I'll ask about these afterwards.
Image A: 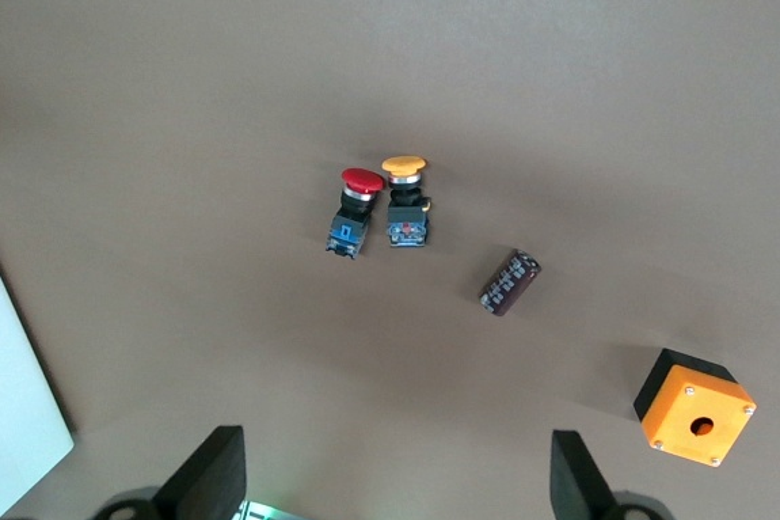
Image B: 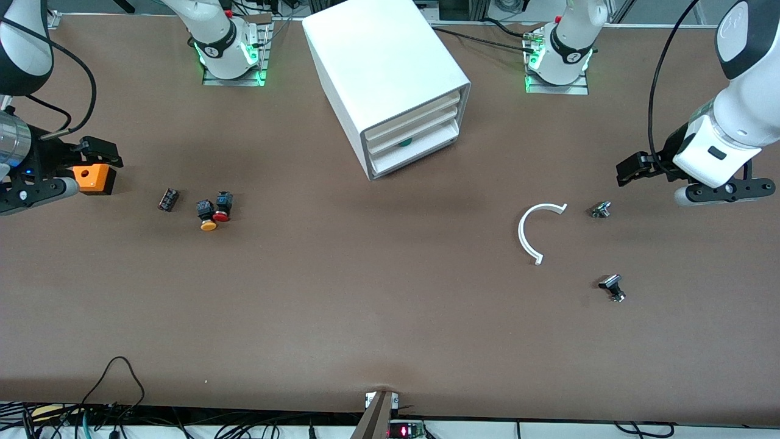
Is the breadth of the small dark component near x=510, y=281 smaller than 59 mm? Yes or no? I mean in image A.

yes

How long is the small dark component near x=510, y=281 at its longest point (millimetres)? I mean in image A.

~64 mm

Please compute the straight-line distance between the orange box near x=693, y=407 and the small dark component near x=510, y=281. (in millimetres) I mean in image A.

~205 mm

